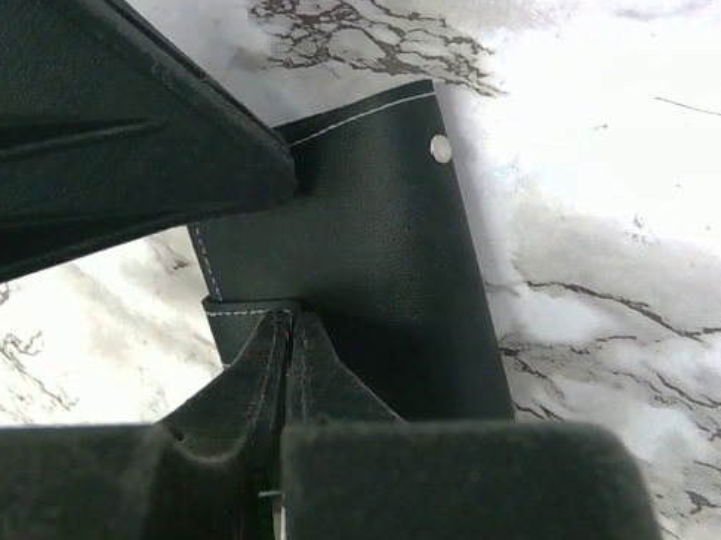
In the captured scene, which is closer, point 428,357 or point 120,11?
point 120,11

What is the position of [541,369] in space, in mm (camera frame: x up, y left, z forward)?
(-25, -45, 148)

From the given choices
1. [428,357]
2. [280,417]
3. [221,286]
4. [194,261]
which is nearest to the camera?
[280,417]

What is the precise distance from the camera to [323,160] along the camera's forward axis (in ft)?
0.445

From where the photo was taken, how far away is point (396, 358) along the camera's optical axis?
139mm

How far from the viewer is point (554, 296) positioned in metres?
0.142

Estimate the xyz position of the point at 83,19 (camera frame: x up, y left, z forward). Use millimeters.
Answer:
(42, 47, 93)

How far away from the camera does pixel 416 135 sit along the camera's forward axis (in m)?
0.130

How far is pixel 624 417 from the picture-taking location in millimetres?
143

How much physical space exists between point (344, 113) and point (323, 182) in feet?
0.055

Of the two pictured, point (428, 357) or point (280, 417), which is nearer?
point (280, 417)

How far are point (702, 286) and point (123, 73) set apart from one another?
12.5 centimetres

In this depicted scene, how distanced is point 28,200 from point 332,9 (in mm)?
86

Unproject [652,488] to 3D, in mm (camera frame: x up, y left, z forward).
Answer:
(-52, -70, 144)

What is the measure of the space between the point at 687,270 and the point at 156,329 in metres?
0.164

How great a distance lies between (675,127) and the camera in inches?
4.78

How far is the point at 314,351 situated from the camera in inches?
4.46

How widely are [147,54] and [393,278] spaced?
0.229ft

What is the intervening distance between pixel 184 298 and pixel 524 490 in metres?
0.177

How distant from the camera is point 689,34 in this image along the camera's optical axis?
0.116 meters

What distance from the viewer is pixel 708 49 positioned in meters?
0.115

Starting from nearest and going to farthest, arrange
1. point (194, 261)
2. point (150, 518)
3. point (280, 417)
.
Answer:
point (150, 518)
point (280, 417)
point (194, 261)
